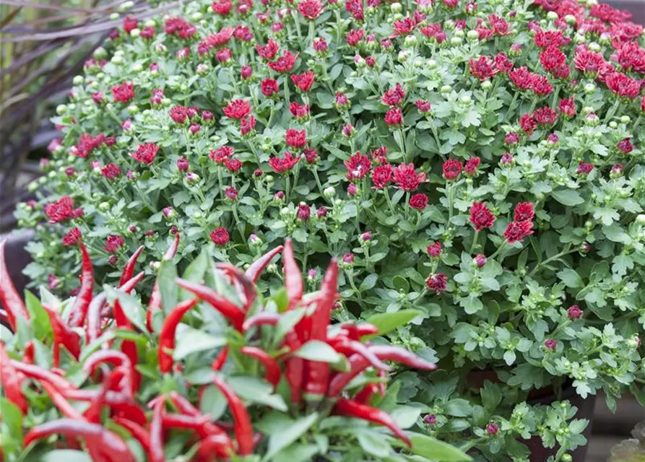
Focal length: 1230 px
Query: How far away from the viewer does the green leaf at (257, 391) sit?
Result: 54.7 cm
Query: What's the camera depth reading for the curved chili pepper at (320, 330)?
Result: 57.0 cm
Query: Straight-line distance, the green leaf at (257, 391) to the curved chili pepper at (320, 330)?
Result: 4.4 cm
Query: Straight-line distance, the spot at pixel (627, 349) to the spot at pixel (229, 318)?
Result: 28.8 cm
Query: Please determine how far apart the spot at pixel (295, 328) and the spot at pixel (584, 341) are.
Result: 24.5 cm
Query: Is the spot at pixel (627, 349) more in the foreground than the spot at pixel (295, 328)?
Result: no
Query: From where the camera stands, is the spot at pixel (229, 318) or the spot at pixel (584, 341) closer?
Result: the spot at pixel (229, 318)
